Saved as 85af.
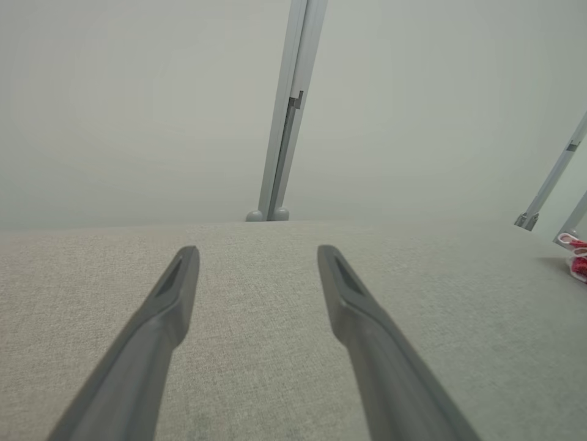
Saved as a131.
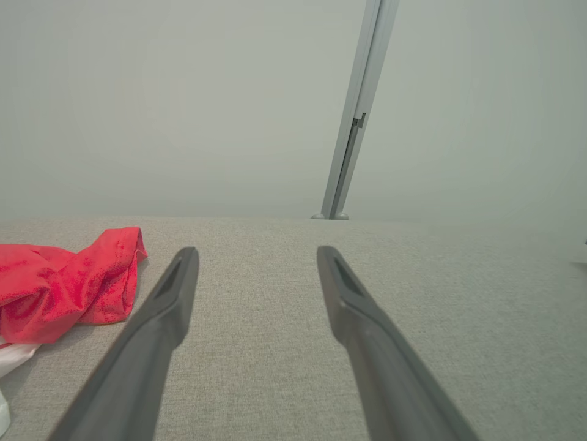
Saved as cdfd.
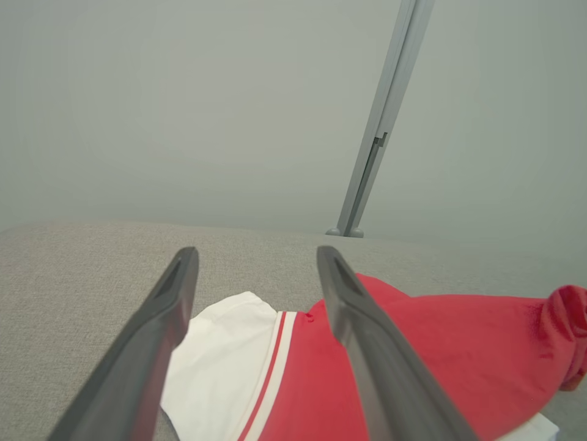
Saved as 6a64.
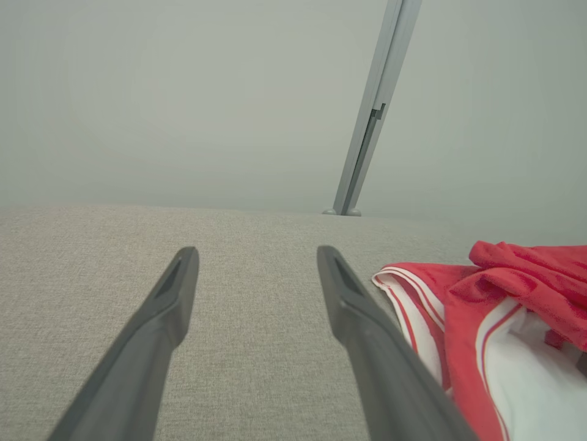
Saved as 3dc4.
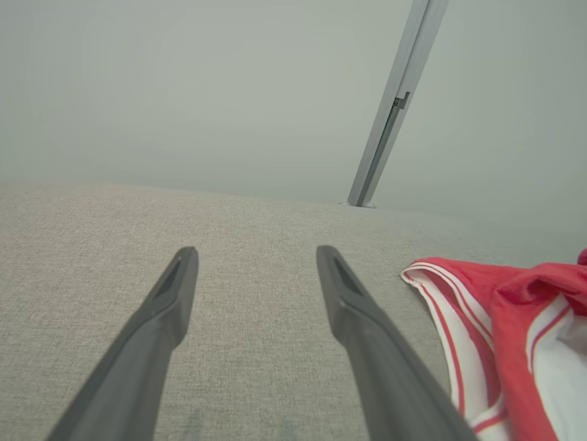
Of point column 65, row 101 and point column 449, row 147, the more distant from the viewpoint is point column 449, row 147.
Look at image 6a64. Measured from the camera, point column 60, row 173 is 62 cm away.
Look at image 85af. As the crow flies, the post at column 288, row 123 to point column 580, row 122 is 100 cm.
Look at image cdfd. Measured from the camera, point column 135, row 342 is 6 cm away.
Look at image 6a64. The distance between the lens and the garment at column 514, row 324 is 27 cm.
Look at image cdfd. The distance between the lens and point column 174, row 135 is 66 cm.
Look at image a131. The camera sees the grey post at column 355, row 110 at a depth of 74 cm.
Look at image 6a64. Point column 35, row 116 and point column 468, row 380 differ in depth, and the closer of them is point column 468, row 380.
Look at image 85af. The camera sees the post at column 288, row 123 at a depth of 65 cm.
